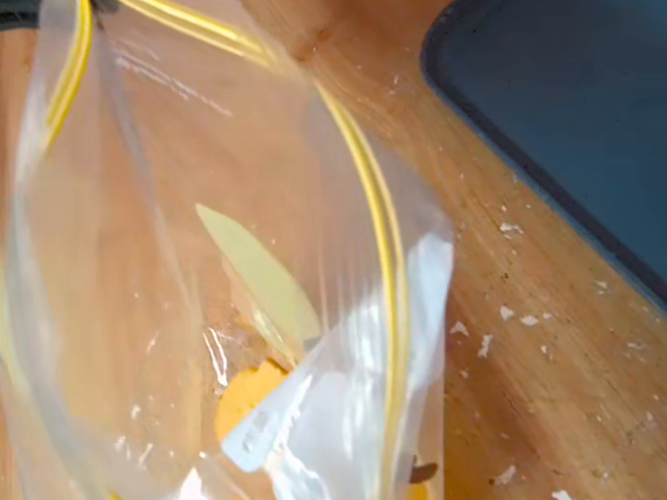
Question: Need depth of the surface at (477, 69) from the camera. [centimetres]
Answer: Close to 30.4cm.

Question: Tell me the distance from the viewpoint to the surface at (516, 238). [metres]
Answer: I'd say 0.262m.

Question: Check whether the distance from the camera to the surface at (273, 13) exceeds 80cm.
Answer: No

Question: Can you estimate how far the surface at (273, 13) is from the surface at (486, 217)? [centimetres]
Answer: My estimate is 20.7cm.

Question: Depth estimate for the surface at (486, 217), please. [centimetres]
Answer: I'd say 27.1cm.

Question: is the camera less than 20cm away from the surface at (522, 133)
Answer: No

